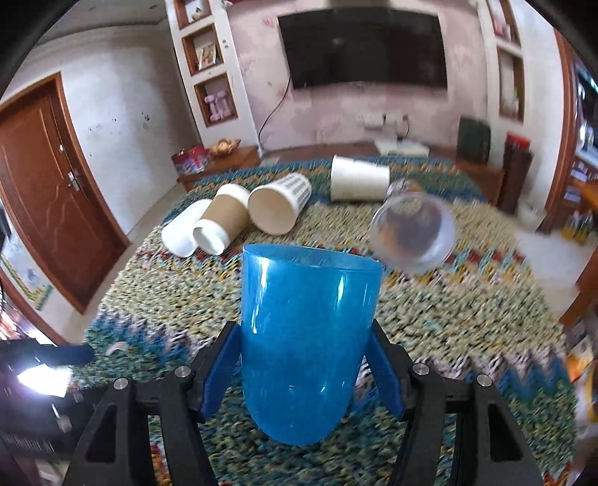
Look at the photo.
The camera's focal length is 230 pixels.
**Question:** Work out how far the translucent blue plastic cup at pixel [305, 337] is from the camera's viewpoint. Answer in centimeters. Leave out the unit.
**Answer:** 8.8

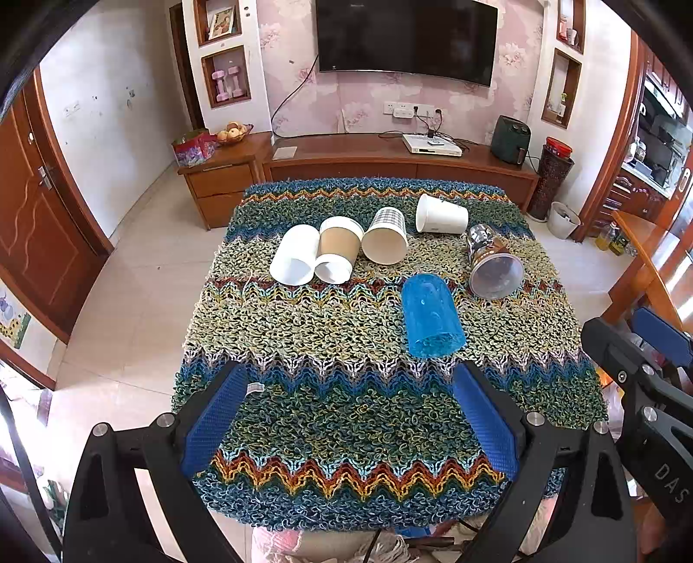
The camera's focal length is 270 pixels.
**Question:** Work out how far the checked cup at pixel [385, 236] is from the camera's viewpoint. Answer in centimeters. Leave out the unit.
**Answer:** 39.1

